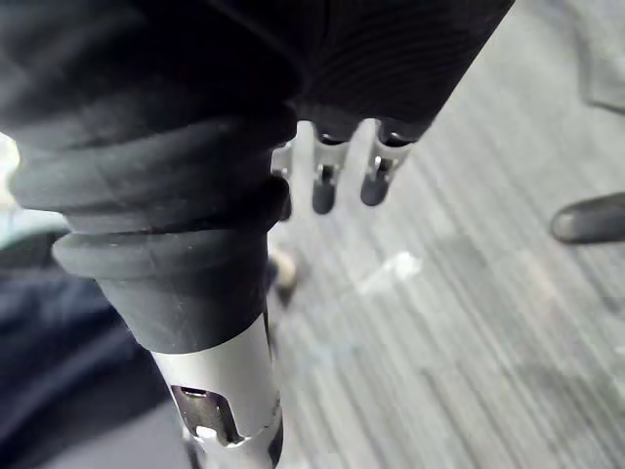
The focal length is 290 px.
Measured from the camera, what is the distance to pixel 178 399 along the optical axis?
0.076 meters

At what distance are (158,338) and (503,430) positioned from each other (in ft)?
2.257

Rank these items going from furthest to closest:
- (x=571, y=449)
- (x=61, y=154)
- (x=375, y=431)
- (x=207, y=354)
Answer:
(x=375, y=431) > (x=571, y=449) > (x=207, y=354) > (x=61, y=154)

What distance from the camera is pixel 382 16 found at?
7.1cm

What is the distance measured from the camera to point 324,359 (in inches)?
30.87

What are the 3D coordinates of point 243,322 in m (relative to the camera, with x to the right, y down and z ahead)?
(-0.015, 0.020, 0.075)

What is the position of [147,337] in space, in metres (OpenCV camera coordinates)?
(-0.037, 0.021, 0.069)

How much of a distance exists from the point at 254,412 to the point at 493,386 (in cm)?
61.7

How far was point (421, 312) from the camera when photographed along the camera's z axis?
61.0cm

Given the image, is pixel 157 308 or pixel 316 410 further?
pixel 316 410

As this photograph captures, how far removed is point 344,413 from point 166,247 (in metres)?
0.838

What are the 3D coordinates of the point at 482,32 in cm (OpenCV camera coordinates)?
(5.4, -6.5, 8.9)

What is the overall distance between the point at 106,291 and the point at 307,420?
921 mm

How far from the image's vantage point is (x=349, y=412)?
0.751 metres

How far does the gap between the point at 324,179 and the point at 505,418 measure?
1.997ft

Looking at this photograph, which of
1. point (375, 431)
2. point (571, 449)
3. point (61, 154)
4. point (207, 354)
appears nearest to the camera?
point (61, 154)

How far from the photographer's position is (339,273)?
28.95 inches

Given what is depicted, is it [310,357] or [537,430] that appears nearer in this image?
[537,430]

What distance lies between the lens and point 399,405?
2.159ft

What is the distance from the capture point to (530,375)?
50.6cm

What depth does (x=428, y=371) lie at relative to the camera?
2.003 ft

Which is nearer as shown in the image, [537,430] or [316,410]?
[537,430]

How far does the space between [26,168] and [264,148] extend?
0.044 m
